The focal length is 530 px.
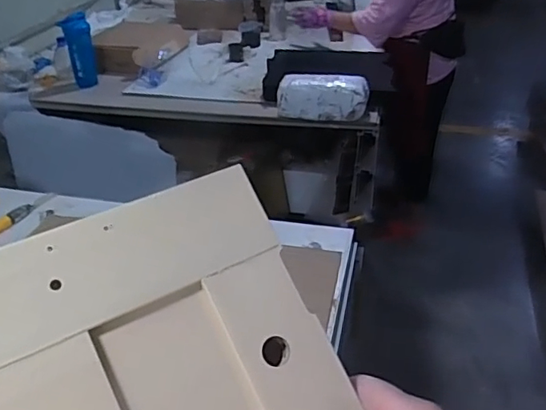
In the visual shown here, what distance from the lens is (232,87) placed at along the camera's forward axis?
1804 mm

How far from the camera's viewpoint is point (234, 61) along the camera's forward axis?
80.74 inches

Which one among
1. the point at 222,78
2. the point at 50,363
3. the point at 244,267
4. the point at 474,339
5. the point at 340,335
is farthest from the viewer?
the point at 474,339

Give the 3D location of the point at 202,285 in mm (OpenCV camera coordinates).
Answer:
(-35, 40, 265)

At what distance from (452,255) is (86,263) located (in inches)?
100.89

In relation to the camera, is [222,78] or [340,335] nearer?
[340,335]

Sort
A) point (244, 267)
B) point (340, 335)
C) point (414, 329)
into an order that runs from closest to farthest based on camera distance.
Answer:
point (244, 267) < point (340, 335) < point (414, 329)

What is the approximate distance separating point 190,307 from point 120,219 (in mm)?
56

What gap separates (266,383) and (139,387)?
0.197 feet

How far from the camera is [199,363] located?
0.252 metres

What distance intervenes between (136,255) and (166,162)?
161.8 cm

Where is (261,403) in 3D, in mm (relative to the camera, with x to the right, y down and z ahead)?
(-6, 95, 254)

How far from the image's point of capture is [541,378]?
1865 millimetres

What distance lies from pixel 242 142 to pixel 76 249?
6.212 feet

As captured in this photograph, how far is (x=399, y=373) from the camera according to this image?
2.440m

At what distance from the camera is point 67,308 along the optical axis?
0.787 feet

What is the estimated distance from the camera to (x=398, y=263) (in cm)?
275.3

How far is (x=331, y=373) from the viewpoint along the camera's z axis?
0.272 meters

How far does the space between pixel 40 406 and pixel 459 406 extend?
2031 mm

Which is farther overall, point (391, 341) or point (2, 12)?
point (391, 341)

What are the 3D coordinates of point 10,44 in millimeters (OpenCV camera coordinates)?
(-981, -601, 1989)

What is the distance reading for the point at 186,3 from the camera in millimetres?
2480

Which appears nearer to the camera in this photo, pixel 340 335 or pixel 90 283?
pixel 90 283
